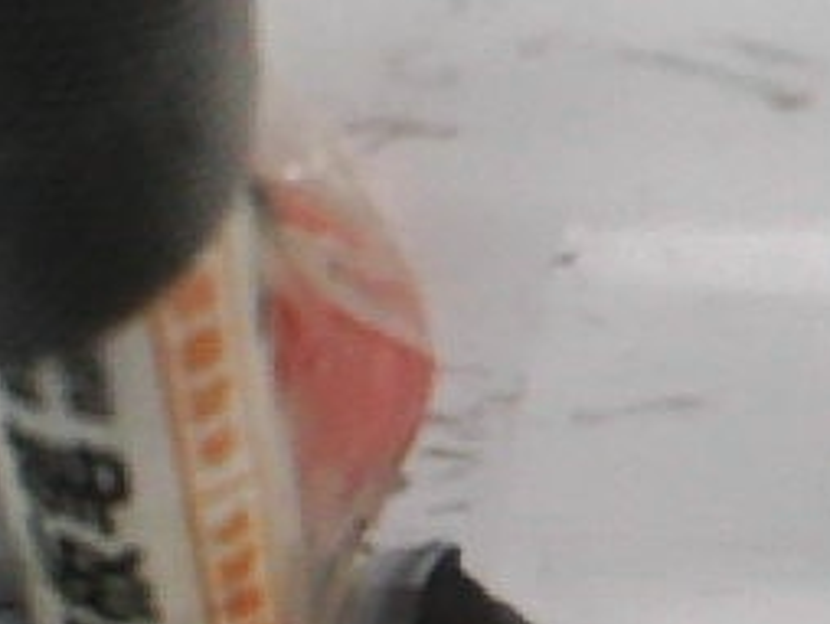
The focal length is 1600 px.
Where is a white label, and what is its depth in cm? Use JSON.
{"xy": [142, 472], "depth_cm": 8.4}
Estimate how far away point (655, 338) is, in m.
0.11
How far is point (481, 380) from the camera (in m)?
0.11
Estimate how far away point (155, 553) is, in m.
0.09
